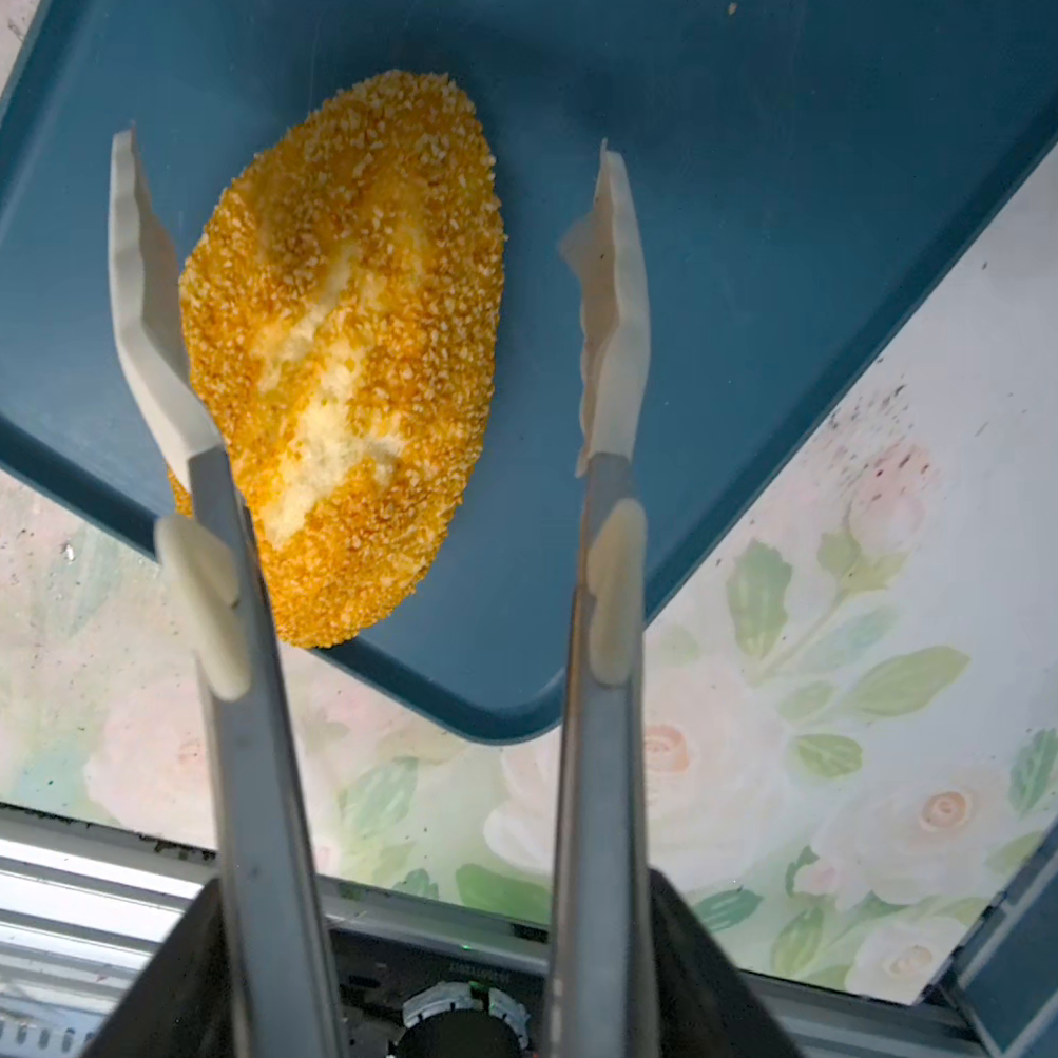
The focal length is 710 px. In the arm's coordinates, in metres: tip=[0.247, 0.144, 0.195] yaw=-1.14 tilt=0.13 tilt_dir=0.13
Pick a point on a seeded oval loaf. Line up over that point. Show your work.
Seeded oval loaf: pixel (347, 264)
Spot straight below the gripper: (400, 542)
Error right in the image: about -0.012 m
Error up in the image: about 0.072 m
Image right, in the arm's axes = (cos(yaw), sin(yaw)) = (cos(-1.14), sin(-1.14)) = (0.418, -0.909)
Image up, in the arm's axes = (-sin(yaw), cos(yaw)) = (0.909, 0.418)
Move = error right * image right + error up * image up = -0.012 * (0.418, -0.909) + 0.072 * (0.909, 0.418) = (0.060, 0.041) m
Goal = tip + move = (0.247, 0.144) + (0.060, 0.041) = (0.307, 0.185) m
Distance to move = sqrt(0.060^2 + 0.041^2) = 0.073 m
Lined up already (within 0.02 m)? 0.073 >= 0.02, so no
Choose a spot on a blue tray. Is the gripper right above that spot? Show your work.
Blue tray: pixel (832, 31)
Spot straight below the gripper: (400, 542)
Error right in the image: about 0.134 m
Error up in the image: about 0.133 m
Image right, in the arm's axes = (cos(yaw), sin(yaw)) = (cos(-1.14), sin(-1.14)) = (0.418, -0.909)
Image up, in the arm's axes = (-sin(yaw), cos(yaw)) = (0.909, 0.418)
Move = error right * image right + error up * image up = 0.134 * (0.418, -0.909) + 0.133 * (0.909, 0.418) = (0.177, -0.066) m
Goal = tip + move = (0.247, 0.144) + (0.177, -0.066) = (0.424, 0.078) m
Distance to move = sqrt(0.177^2 + (-0.066)^2) = 0.189 m
Lined up (within 0.02 m)? 0.189 >= 0.02, so no
